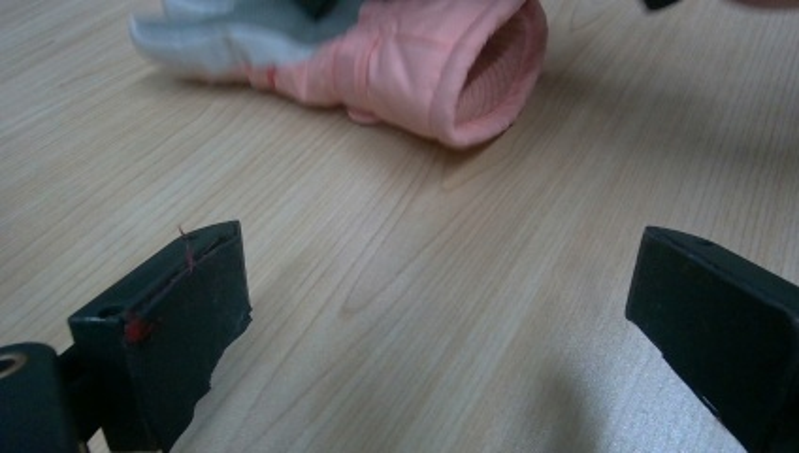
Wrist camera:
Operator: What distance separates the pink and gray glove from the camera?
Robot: 134 mm
